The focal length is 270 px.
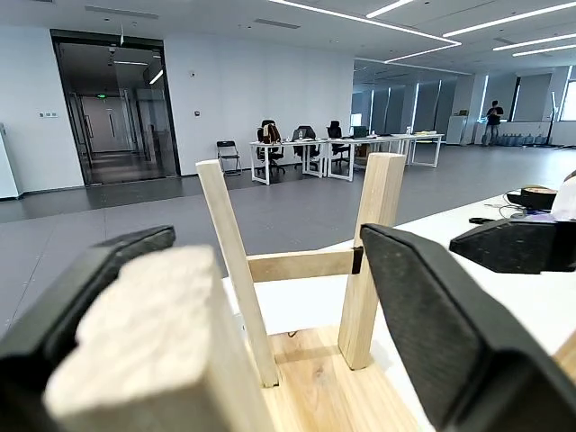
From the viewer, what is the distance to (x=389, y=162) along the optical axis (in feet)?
0.777

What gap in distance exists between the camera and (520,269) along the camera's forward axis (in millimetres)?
159

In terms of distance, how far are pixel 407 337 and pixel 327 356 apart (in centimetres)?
28.1

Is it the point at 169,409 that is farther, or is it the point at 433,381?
the point at 433,381

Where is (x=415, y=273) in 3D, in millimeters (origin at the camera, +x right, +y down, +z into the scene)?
(32, 12, 67)

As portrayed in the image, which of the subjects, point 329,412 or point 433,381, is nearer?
point 433,381

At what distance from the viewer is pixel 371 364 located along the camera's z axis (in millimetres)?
316

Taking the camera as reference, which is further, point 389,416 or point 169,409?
point 389,416

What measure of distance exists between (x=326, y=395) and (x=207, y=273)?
0.898 feet

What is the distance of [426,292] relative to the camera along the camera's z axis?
0.064 m

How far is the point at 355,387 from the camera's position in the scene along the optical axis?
11.26 inches

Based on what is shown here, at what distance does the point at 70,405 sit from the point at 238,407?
0.106ft

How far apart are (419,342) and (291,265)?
0.680ft

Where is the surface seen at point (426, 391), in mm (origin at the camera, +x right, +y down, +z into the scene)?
(34, 40, 66)

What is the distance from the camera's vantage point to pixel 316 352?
330 mm

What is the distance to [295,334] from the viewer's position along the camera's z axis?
362mm

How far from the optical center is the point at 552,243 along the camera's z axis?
0.152m

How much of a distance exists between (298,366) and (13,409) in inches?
12.05

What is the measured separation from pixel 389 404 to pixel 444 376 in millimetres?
263

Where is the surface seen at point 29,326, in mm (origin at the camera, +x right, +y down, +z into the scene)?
(-45, 18, 48)

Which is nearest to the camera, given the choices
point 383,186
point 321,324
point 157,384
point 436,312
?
point 157,384

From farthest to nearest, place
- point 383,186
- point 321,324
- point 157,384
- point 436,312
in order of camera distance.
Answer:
1. point 321,324
2. point 383,186
3. point 436,312
4. point 157,384

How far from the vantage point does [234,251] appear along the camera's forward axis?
0.242 m
